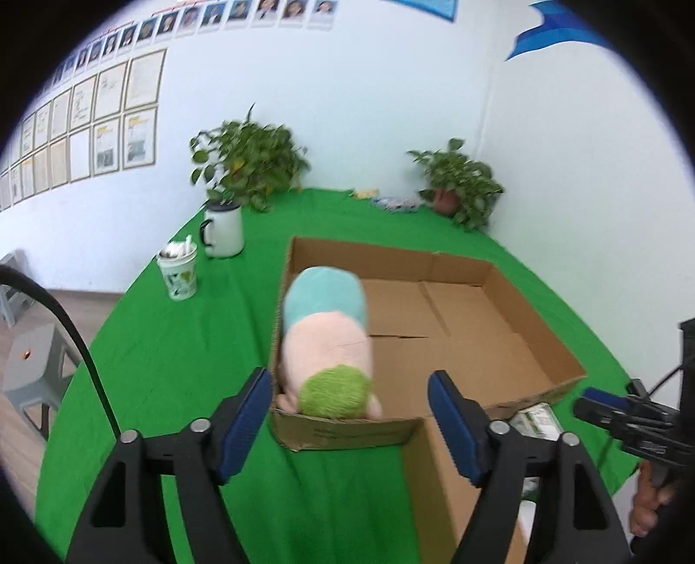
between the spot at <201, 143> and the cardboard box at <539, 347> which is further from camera the spot at <201, 143>
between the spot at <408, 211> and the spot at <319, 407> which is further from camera the spot at <408, 211>
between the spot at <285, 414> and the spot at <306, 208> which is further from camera the spot at <306, 208>
